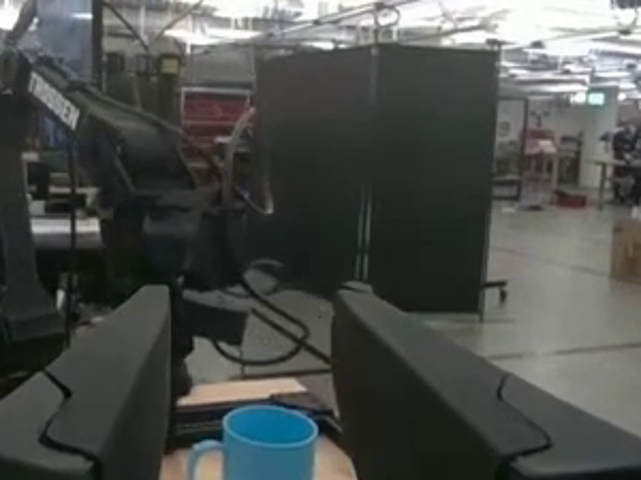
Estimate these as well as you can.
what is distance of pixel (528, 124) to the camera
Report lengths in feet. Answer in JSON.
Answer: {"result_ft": 20.1}
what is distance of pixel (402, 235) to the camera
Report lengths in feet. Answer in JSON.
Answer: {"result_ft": 14.1}
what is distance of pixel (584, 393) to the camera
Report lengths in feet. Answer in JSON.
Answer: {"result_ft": 11.4}
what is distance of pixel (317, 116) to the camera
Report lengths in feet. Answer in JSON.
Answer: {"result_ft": 14.6}
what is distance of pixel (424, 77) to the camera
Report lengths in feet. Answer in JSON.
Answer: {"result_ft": 13.5}
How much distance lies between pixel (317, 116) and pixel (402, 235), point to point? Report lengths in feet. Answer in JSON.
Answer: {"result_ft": 3.0}
